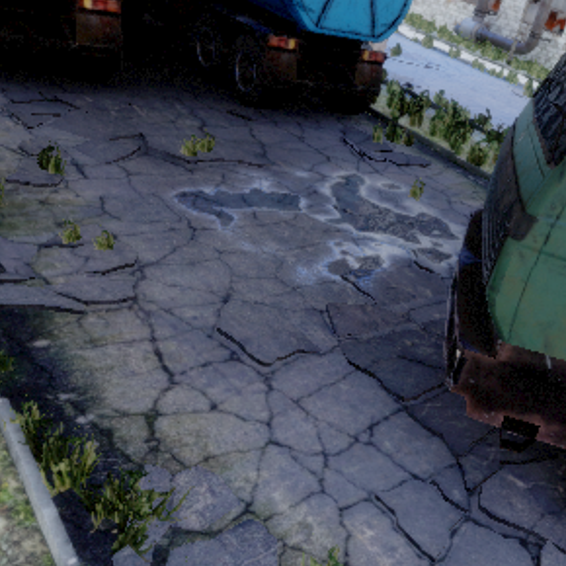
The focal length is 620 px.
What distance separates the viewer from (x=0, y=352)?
4990 millimetres

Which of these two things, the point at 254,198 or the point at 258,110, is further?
the point at 258,110

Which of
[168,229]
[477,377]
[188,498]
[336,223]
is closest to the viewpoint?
[477,377]

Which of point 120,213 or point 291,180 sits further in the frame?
point 291,180

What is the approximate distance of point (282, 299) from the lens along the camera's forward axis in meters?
6.52

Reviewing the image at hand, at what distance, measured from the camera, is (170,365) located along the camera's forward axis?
5.31 metres

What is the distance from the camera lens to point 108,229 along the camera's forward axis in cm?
725

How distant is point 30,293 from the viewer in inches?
232

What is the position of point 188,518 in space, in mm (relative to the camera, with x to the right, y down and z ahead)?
(-549, 1464, 3959)

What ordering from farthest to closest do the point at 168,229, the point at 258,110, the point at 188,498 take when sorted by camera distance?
the point at 258,110 → the point at 168,229 → the point at 188,498

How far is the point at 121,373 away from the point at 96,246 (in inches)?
76.4

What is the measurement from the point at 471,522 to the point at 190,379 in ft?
8.05

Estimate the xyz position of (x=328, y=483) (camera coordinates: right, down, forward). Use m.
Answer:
(0.34, 1.43, 4.36)

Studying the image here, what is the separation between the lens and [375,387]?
5417mm

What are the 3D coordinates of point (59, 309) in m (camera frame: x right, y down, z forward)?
(-1.77, 0.25, 5.69)

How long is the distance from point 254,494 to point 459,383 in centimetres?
156

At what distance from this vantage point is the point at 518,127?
4.97 metres

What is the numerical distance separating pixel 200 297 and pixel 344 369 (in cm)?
162

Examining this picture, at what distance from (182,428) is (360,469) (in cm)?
131

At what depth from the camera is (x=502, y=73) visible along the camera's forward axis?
24726 millimetres

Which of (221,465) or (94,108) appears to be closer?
(221,465)

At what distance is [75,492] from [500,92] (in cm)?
2137

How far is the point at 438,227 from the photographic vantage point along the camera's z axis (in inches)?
358
